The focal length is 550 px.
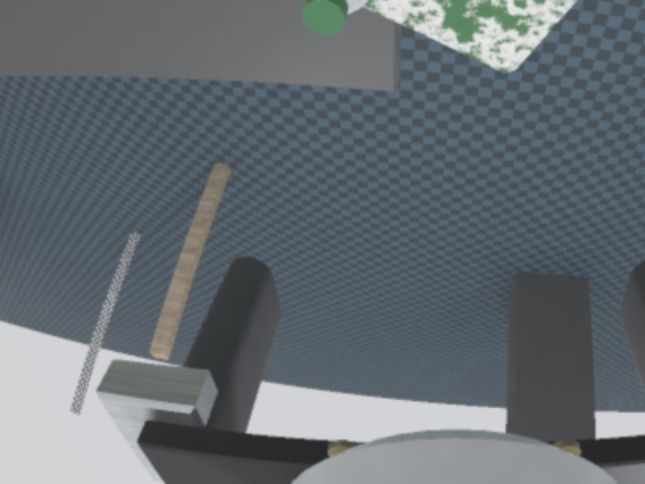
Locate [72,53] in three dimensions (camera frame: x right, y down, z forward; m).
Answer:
(-0.328, -0.226, 0.633)

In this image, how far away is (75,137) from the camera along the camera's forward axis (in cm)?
224.1

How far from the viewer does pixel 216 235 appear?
269.0cm

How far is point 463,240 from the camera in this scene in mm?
2296

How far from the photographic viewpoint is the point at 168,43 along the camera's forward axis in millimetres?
590

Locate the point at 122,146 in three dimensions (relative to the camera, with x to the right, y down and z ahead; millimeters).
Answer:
(-854, -379, 2225)

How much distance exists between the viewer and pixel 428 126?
1.763 m

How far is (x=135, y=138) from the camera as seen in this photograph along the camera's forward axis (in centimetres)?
216.0

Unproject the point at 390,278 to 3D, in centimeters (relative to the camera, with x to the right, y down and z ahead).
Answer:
(33.3, 18.0, 270.8)

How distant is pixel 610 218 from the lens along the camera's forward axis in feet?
6.432

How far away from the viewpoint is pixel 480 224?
2.173m

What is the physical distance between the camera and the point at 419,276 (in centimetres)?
264.1
